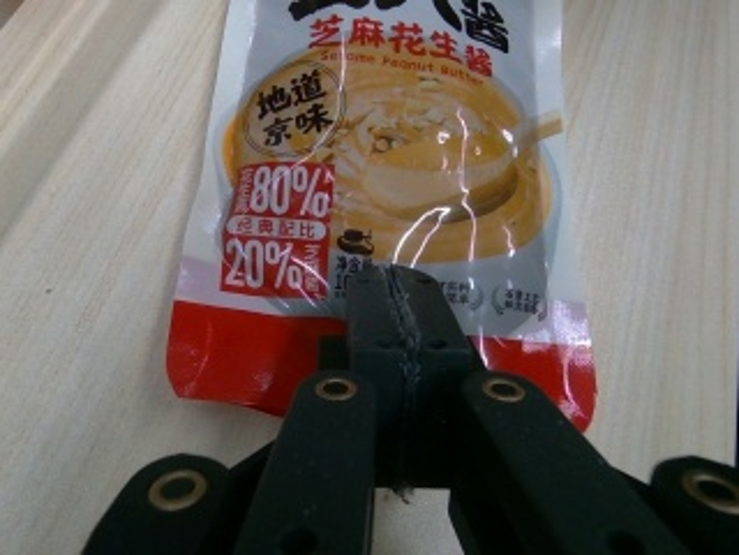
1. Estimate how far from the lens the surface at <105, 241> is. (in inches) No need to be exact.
4
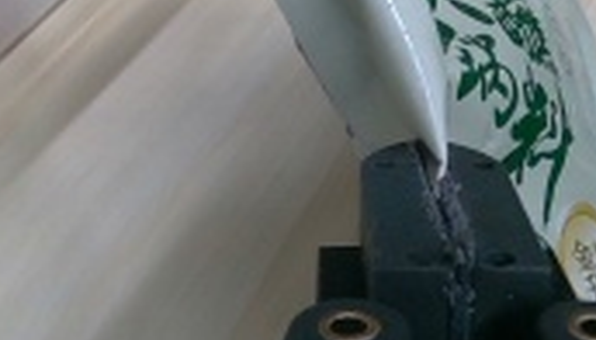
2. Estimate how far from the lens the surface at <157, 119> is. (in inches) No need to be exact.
9
